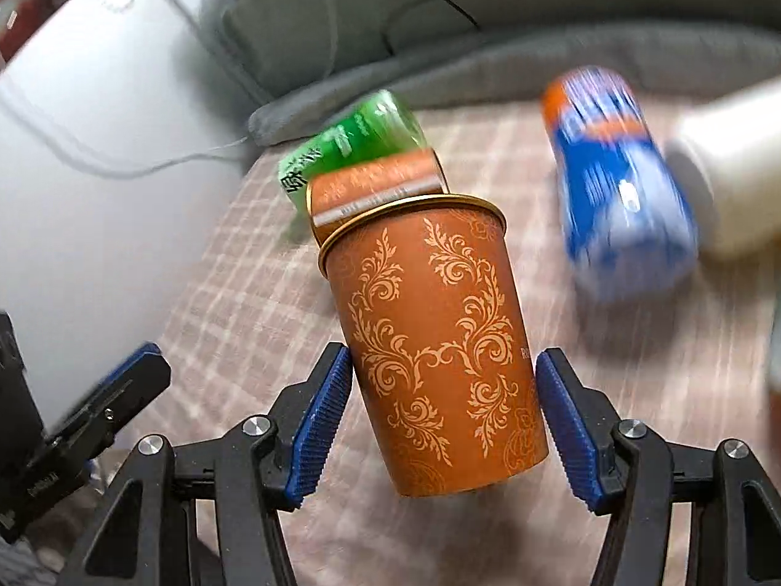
Query: Which of the green bottle @ (381, 127) or the orange patterned cup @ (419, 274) would a ball rolled straight from the camera at constant speed take longer to hit, if aimed at each in turn?
Result: the green bottle
Query: If a depth cutoff kept only the closer of the green bottle @ (381, 127) and the orange patterned cup, would the green bottle @ (381, 127) be kept?
Result: no
